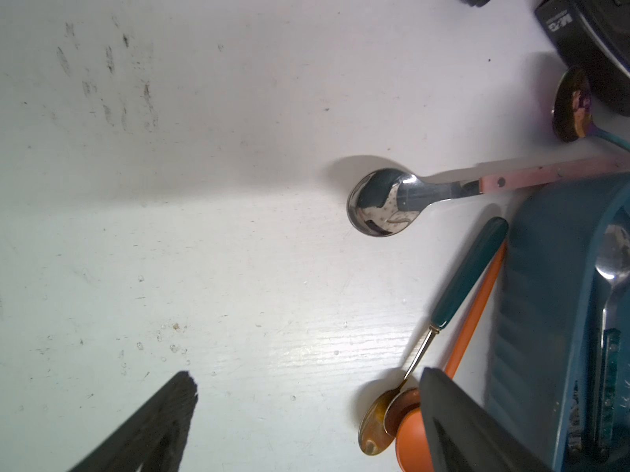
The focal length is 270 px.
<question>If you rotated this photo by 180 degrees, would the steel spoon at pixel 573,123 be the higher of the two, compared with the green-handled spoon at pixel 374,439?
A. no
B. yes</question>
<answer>A.</answer>
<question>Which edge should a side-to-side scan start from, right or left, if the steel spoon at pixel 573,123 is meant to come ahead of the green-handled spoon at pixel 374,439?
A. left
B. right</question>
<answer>B.</answer>
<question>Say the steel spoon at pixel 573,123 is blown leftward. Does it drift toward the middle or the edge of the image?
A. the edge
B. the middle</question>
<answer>B.</answer>
